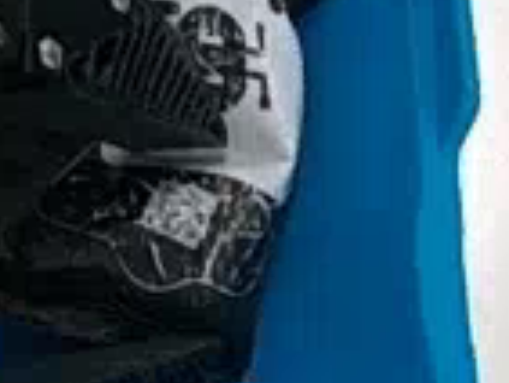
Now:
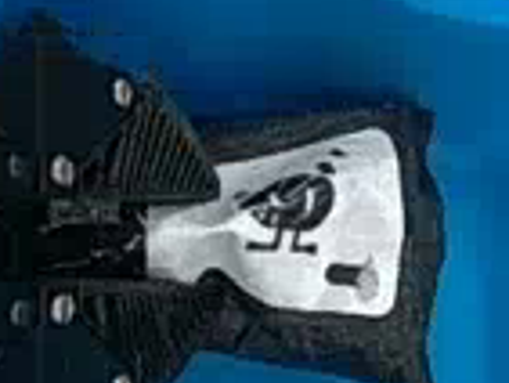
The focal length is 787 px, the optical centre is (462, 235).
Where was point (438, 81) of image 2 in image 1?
out of view
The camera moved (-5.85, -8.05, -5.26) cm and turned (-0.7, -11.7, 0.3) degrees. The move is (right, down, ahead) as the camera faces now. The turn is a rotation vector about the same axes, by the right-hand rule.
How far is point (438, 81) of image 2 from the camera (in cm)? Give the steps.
In image 1: out of view, so can't triangulate
Depth by eye ~ 24.0 cm
